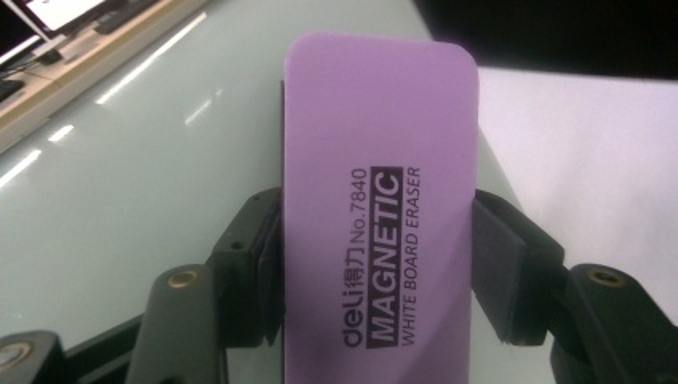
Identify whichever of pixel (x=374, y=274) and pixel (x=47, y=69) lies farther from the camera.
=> pixel (x=47, y=69)
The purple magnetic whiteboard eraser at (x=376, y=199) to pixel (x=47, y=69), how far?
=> 62.6 inches
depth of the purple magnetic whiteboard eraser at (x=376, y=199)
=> 3.1 inches
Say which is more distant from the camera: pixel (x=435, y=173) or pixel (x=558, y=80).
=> pixel (x=558, y=80)
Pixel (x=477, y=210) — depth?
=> 3.2 inches
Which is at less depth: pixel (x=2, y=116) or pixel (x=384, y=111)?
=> pixel (x=384, y=111)
